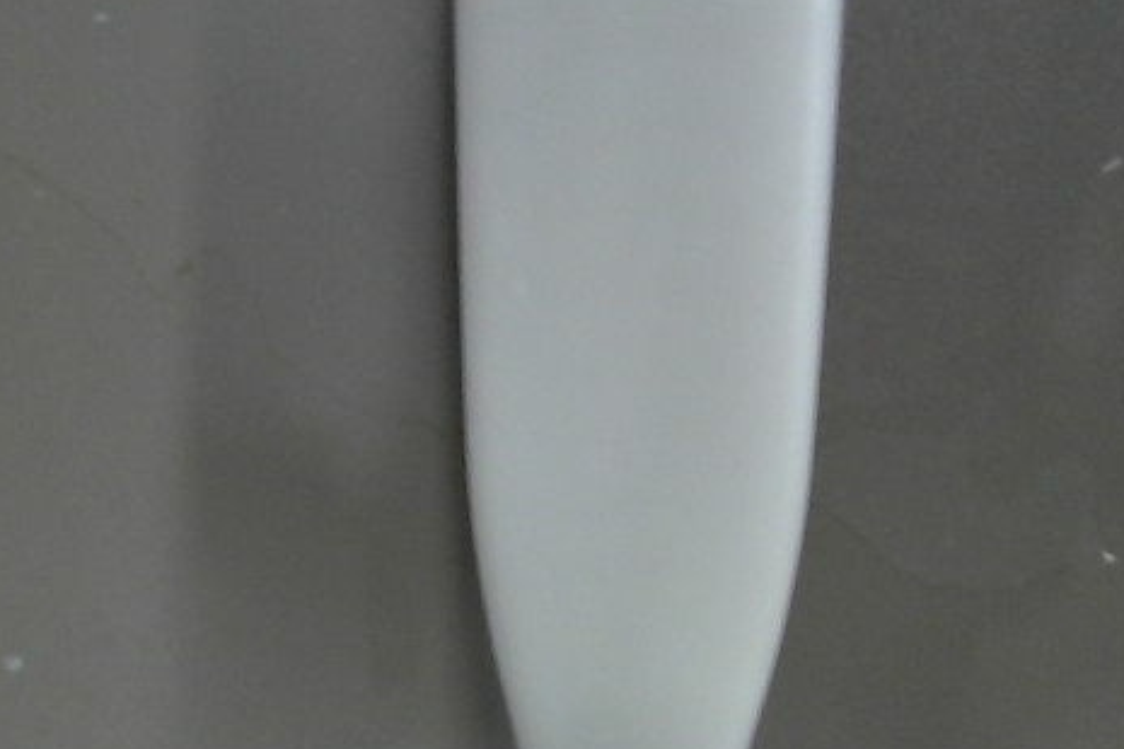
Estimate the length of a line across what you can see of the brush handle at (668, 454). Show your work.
Real size ≈ 4.9 cm
Endpoints: (470, 454), (810, 454)
Size in the image = 810 - 470 = 340 px
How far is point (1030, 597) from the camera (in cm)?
17.8
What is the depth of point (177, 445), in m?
0.178
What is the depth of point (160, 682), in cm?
18.6
